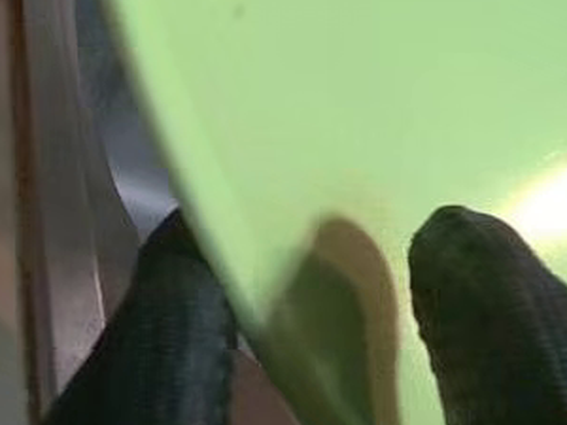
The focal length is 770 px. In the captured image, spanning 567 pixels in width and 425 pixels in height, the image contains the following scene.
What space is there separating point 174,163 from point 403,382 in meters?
0.044

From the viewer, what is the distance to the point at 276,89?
0.102 meters

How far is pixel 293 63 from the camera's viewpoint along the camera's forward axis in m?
0.105

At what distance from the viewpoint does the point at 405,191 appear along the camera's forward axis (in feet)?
0.372

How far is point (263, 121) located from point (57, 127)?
0.188m

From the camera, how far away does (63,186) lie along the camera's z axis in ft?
0.799

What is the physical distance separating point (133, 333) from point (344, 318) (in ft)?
0.111

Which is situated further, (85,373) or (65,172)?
(65,172)

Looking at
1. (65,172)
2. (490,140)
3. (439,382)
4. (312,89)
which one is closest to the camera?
(439,382)

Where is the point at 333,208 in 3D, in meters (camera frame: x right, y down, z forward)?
(0.007, 0.000, 0.102)

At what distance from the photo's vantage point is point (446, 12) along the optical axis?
13.2 cm

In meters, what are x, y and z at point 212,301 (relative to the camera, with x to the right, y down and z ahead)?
(-0.007, 0.009, 0.075)

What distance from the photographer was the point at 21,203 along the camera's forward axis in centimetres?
22.1

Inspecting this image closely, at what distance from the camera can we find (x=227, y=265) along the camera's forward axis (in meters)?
0.078

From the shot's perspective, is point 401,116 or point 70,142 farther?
point 70,142

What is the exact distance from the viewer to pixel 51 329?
0.616 ft

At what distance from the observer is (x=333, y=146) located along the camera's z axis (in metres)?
0.106

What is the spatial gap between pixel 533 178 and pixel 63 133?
0.182 meters

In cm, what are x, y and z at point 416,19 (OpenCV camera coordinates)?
(2.2, -3.2, 12.6)

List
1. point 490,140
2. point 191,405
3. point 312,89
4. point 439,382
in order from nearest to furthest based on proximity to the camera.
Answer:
1. point 191,405
2. point 439,382
3. point 312,89
4. point 490,140

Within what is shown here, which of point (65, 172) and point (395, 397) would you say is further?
point (65, 172)
